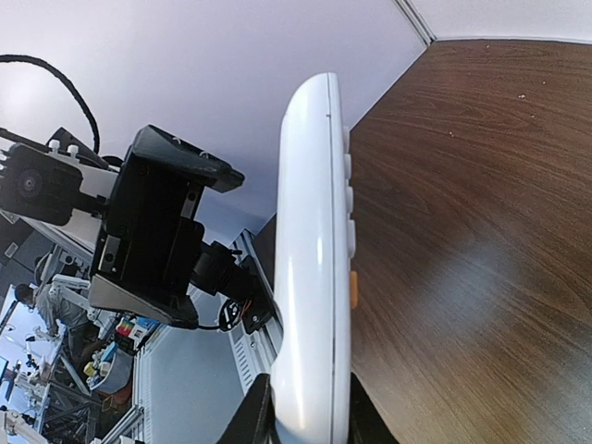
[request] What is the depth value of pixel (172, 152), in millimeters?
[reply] About 151 millimeters.
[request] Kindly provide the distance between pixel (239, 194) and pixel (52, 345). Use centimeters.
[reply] About 338.8 centimeters.
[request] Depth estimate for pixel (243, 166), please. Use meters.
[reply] About 0.715 meters.
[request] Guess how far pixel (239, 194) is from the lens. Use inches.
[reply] About 29.1 inches.
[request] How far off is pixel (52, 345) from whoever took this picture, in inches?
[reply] About 97.3 inches.
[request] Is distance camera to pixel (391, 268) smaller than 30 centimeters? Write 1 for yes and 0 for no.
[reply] 0
